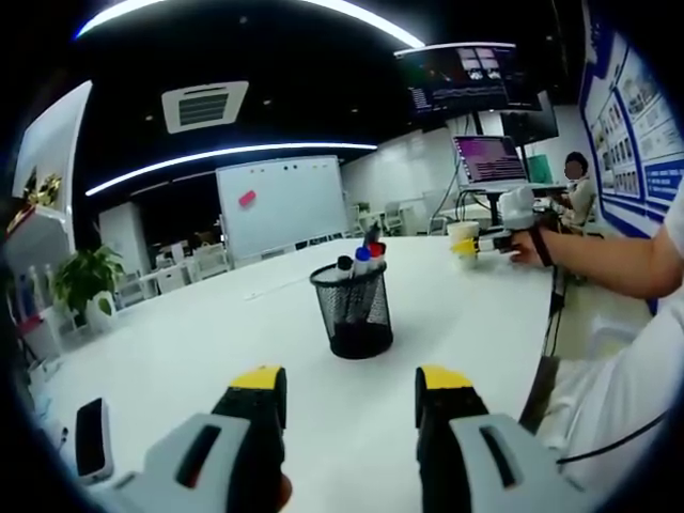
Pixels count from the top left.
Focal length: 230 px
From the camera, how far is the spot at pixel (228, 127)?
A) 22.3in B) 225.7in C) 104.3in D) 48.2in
C) 104.3in
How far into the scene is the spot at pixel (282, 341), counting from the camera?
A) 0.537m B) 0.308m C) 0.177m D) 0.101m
B) 0.308m
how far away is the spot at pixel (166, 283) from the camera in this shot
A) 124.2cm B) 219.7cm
B) 219.7cm
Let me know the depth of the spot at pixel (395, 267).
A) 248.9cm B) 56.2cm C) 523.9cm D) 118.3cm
B) 56.2cm
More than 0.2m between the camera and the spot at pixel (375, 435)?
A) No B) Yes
A) No
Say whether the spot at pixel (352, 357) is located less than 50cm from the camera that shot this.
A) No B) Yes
B) Yes
